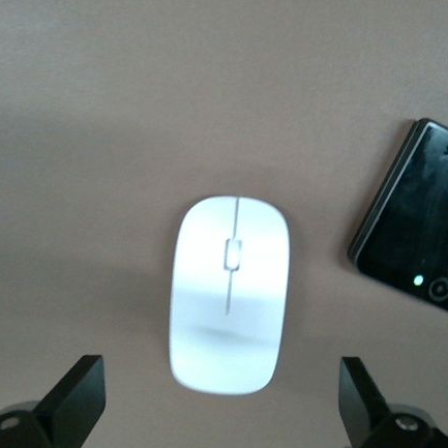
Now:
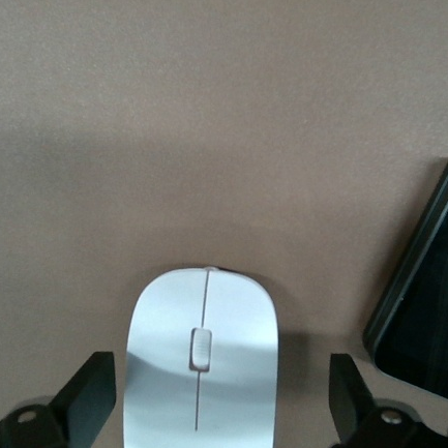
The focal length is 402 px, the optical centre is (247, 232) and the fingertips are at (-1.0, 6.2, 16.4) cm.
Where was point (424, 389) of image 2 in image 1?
[391, 286]
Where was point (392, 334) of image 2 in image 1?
[370, 245]
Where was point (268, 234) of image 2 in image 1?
[280, 172]
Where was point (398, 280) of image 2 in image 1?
[376, 207]
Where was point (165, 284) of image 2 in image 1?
[205, 206]
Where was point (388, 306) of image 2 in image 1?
[368, 225]
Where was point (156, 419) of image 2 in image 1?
[197, 306]
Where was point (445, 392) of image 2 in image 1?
[404, 288]
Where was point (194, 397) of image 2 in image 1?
[226, 289]
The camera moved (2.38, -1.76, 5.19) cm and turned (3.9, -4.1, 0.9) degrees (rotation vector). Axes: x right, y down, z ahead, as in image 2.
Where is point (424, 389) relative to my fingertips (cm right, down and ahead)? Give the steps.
Match in image 1: (391, 286)
Lens distortion: small
Corrected for the turn = (391, 286) rotated by (-3.9, 4.1, -0.9) degrees = (427, 314)
Disparity in y = 314 − 389 = -75 px
Pixels from centre = 314 − 232 = 82 px
Depth = (focal length × move down − pixels from centre × move ahead) / disparity = (402 × (-1.76) − 82 × 5.19) / (-75) = (-707.52 − 425.58) / (-75) = -1133.1 / (-75) = 15.1 cm
Right of the camera = (x − centre x) × depth / focal length = (424 − 247) × 15.1 / 402 = 6.6 cm
Down from the camera = (y − centre y) × depth / focal length = (389 − 232) × 15.1 / 402 = 5.9 cm
Offset = (right, down, depth) − fingertips = (6.6, 5.9, 15.1) − (-1.0, 6.2, 16.4) = (7.6, -0.3, -1.3) cm
Would the fingertips close on that exact spot? no
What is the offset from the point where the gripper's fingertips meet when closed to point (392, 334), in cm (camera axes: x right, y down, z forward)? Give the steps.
Match in image 1: (370, 245)
Lens distortion: small
Corrected for the turn = (370, 245) rotated by (-3.9, 4.1, -0.9) degrees = (403, 271)
Disparity in y = 271 − 334 = -63 px
Pixels from centre = 271 − 232 = 39 px
Depth = (focal length × move down − pixels from centre × move ahead) / disparity = (402 × (-1.76) − 39 × 5.19) / (-63) = (-707.52 − 202.41) / (-63) = -909.93 / (-63) = 14.4 cm
Right of the camera = (x − centre x) × depth / focal length = (392 − 247) × 14.4 / 402 = 5.2 cm
Down from the camera = (y − centre y) × depth / focal length = (334 − 232) × 14.4 / 402 = 3.7 cm
Offset = (right, down, depth) − fingertips = (5.2, 3.7, 14.4) − (-1.0, 6.2, 16.4) = (6.2, -2.5, -2.0) cm
Would the fingertips close on that exact spot? no
